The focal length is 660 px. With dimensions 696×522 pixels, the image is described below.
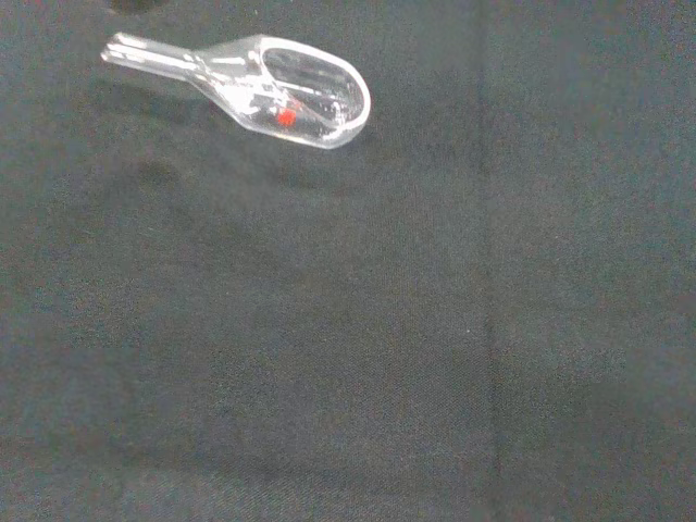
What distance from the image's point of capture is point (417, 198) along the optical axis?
26.4 cm

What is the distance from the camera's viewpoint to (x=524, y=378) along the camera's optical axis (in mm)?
236

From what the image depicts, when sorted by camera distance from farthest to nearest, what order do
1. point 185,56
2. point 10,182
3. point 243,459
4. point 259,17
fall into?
1. point 259,17
2. point 185,56
3. point 10,182
4. point 243,459

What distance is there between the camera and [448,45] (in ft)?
1.001

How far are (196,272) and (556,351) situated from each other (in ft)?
0.435

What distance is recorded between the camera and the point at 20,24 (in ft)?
0.905

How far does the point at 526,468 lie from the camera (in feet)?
0.726

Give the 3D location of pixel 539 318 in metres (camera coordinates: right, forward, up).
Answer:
(0.070, 0.247, -0.021)

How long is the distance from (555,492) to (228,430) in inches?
4.25

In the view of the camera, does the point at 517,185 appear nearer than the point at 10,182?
No

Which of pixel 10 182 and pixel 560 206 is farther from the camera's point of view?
pixel 560 206

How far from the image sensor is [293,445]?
0.702ft

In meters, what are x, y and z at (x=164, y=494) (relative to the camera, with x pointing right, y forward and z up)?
(-0.056, 0.202, -0.070)

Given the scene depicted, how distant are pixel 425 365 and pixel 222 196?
0.099 meters

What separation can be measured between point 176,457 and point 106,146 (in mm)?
122

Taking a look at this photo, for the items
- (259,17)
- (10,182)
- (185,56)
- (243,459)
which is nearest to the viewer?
(243,459)

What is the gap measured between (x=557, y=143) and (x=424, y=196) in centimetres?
6.8

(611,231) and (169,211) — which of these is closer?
(169,211)

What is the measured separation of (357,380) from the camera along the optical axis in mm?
227

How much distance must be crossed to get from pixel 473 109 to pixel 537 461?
14.9cm

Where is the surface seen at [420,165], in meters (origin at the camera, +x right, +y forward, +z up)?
(0.028, 0.272, 0.039)

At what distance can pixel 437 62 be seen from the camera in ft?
0.982

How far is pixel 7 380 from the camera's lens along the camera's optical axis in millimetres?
211
